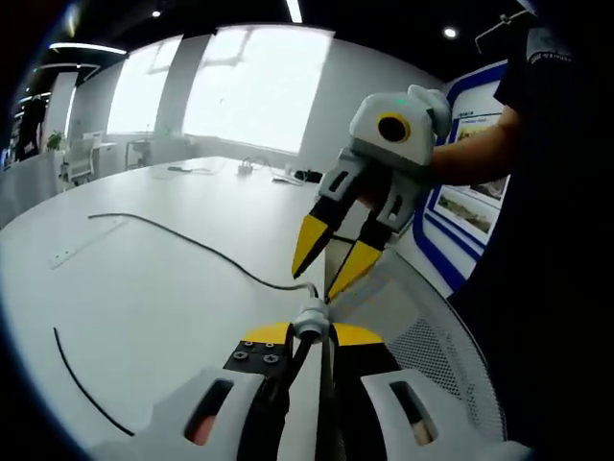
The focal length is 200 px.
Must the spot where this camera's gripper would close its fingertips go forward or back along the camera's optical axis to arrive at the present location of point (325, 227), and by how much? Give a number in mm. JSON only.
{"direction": "forward", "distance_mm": 44}

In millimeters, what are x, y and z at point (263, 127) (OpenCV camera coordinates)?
(-585, -1295, 2234)

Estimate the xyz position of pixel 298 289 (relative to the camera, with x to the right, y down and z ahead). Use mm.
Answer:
(-24, 118, 405)

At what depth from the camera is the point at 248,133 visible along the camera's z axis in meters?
2.283

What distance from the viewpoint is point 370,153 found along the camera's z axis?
174 mm

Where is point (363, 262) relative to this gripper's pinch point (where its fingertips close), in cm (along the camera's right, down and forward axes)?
(3.5, -3.6, 3.0)

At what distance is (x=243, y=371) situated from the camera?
0.061 meters

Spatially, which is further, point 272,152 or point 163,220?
point 272,152

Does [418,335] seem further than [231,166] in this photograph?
No

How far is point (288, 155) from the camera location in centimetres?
230.0

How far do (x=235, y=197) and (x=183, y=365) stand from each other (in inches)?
29.27

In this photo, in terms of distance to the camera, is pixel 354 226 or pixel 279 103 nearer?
pixel 279 103

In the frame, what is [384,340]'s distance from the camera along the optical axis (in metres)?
0.246

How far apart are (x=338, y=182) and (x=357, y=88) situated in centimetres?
241.5

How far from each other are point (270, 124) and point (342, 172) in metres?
2.452

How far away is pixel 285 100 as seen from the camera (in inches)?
81.85

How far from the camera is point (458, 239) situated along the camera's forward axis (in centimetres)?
138.3

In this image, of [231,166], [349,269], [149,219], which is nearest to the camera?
[349,269]

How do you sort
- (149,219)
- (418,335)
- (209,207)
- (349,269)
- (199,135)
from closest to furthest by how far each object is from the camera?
(349,269) < (418,335) < (149,219) < (209,207) < (199,135)

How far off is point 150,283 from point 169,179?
0.814 metres

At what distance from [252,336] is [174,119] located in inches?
134.36

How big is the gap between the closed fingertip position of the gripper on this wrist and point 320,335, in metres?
0.007

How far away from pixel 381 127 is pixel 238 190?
89.8 cm

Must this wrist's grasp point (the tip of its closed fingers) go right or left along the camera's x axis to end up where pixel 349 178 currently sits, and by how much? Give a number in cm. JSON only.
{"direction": "right", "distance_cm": 3.2}

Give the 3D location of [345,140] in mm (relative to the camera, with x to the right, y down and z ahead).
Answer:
(407, -1051, 2154)

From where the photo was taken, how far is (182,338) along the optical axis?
218mm

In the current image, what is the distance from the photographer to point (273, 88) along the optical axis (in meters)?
2.028
